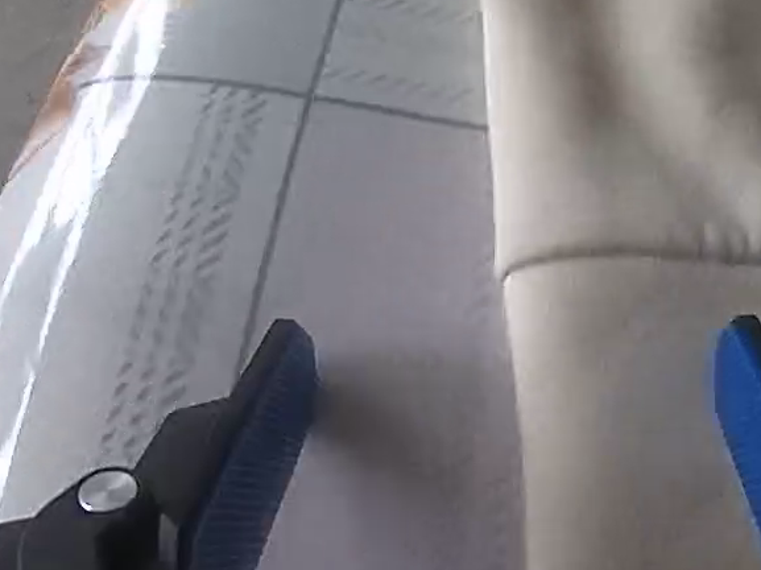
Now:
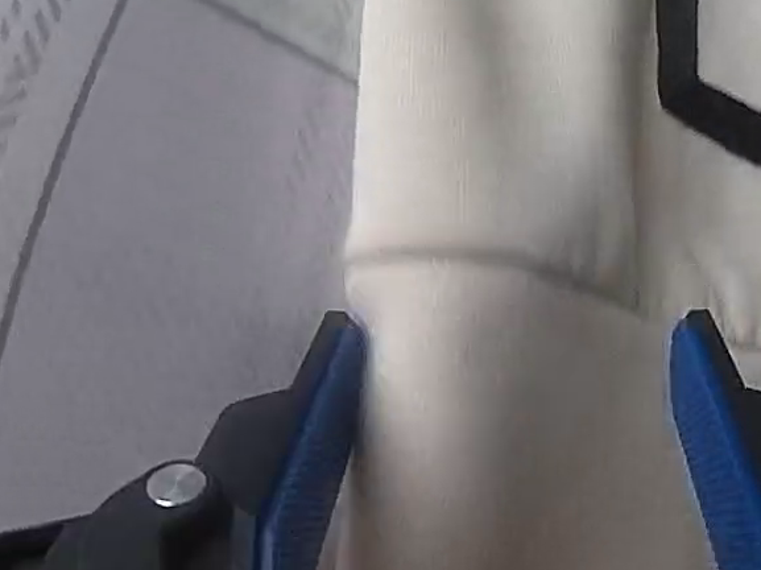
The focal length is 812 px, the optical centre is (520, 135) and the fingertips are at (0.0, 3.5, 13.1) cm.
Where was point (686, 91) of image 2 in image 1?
out of view
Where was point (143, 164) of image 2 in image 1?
[339, 246]
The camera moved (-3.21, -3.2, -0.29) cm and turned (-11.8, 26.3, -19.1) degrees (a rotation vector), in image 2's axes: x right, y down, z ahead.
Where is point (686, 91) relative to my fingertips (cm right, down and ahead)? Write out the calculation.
Same point in image 1: out of view, so can't triangulate
Estimated depth ~ 19.6 cm
Right of the camera = (x - centre x) * depth / focal length = (686 - 520) * 19.6 / 812 = 4.0 cm
Down from the camera = (y - centre y) * depth / focal length = (91 - 135) * 19.6 / 812 = -1.1 cm
From the fingertips = (right, down, depth) - fingertips = (4.0, -1.1, 19.6) - (0.0, 3.5, 13.1) = (4.0, -4.6, 6.5) cm
If I closed now, would that point be between the fingertips? no
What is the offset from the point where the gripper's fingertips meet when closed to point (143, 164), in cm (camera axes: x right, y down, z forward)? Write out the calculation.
Same point in image 1: (339, 246)
Lens distortion: too large to triangulate
Estimated depth ~ 11.2 cm
Right of the camera ~ -5.6 cm
Down from the camera ~ 0.4 cm
From the fingertips = (right, down, depth) - fingertips = (-5.6, 0.4, 11.2) - (0.0, 3.5, 13.1) = (-5.6, -3.1, -1.9) cm
If I closed now, would that point be between the fingertips? no
